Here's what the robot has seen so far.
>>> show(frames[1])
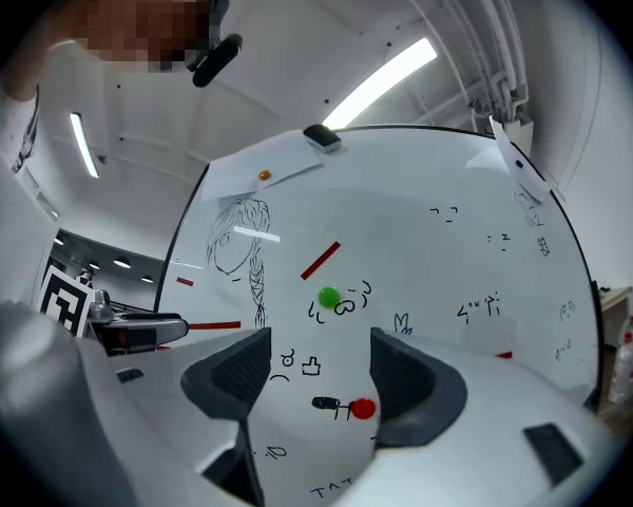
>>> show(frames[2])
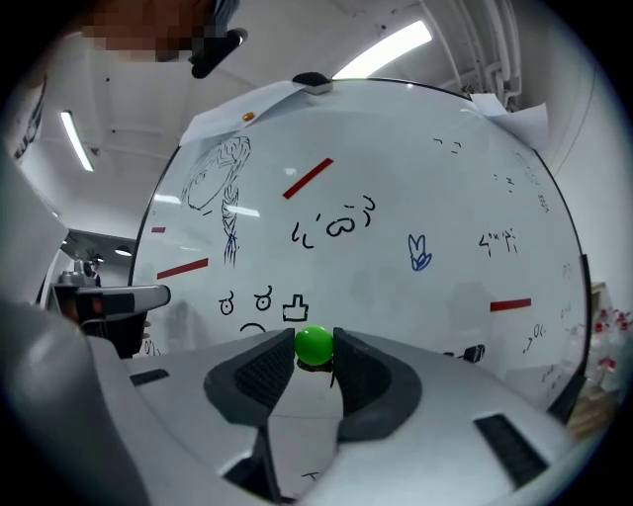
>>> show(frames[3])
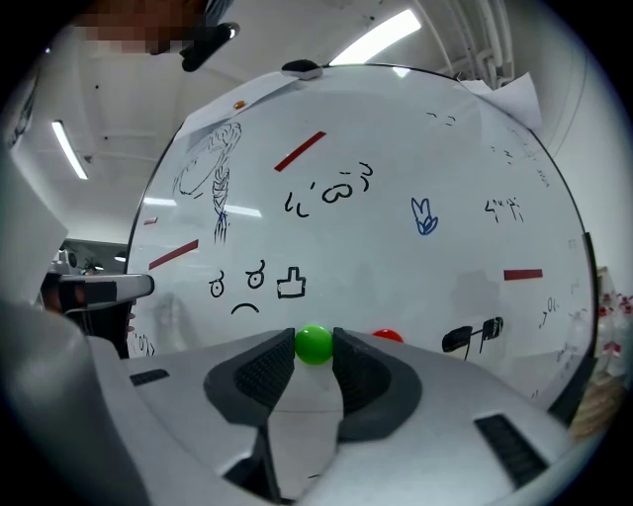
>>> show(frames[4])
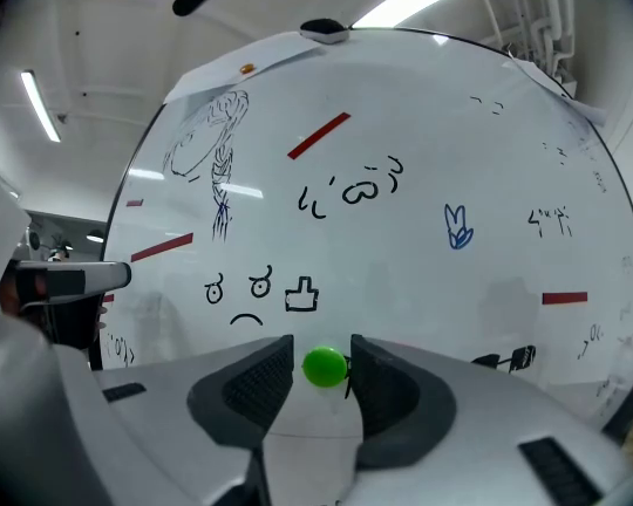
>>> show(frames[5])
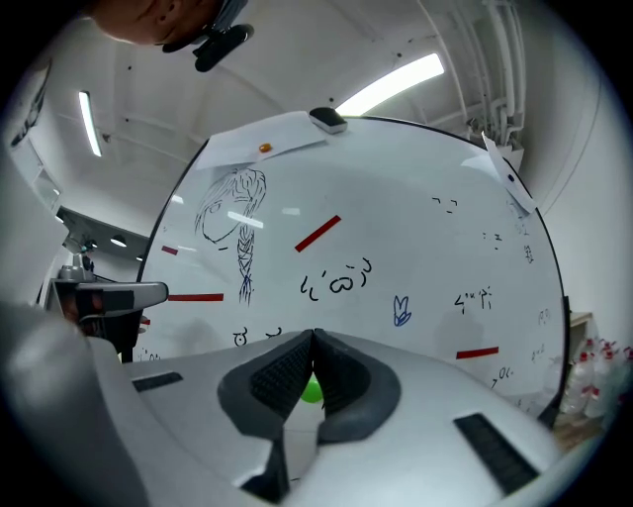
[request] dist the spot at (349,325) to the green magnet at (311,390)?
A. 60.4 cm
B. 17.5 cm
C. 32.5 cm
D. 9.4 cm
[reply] D
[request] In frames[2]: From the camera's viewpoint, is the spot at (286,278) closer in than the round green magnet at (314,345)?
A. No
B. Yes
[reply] A
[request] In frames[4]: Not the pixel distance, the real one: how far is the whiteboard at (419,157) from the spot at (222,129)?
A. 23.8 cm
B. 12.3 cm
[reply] A
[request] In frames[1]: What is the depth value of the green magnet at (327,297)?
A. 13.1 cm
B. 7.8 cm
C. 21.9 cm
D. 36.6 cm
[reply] C
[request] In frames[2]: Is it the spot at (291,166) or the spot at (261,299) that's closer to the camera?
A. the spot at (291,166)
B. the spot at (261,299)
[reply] B
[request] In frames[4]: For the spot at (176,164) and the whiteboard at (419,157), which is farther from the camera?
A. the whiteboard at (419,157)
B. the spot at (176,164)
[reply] B
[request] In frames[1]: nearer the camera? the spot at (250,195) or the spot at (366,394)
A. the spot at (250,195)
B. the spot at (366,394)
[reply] B
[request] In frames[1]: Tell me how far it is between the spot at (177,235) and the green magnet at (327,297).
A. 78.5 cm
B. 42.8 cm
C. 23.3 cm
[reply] B
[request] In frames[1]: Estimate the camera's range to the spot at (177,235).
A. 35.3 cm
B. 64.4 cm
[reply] A
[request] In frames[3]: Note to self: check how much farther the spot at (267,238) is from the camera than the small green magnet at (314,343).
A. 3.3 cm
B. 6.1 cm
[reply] A
